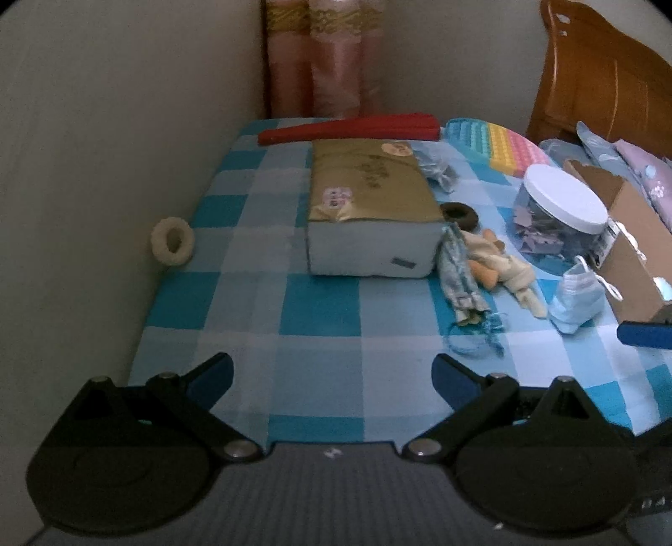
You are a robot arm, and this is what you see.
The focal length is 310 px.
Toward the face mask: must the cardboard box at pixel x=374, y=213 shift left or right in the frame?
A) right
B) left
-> A
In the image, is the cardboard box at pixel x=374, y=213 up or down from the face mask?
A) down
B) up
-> B
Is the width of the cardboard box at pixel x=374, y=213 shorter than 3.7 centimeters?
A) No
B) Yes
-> A
